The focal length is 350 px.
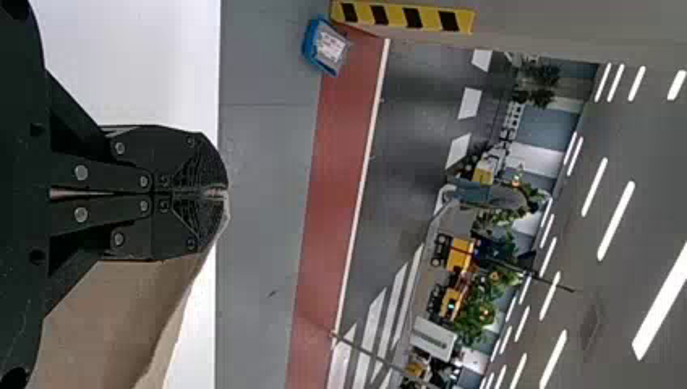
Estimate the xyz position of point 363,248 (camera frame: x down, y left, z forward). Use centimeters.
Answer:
(59.1, -21.3, 372.9)

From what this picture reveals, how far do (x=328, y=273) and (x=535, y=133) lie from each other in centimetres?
1187.6

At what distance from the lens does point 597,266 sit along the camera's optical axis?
5.417 meters

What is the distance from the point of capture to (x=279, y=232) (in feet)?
7.272

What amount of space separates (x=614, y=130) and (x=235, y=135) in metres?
8.158

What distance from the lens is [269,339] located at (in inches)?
97.86

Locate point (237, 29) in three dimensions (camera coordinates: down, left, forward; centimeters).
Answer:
(-69.1, 45.0, 147.8)

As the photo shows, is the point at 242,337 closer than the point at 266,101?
No

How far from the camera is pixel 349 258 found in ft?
11.221

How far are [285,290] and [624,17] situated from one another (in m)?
2.368

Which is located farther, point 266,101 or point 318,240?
point 318,240

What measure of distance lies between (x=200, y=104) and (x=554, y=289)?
887.9 cm

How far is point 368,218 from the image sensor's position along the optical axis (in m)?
3.598

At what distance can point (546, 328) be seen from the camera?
23.767ft

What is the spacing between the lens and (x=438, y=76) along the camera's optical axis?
435.1 cm

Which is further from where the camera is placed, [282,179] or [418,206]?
[418,206]

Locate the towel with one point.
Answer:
(122, 316)

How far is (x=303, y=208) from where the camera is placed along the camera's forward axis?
7.844ft
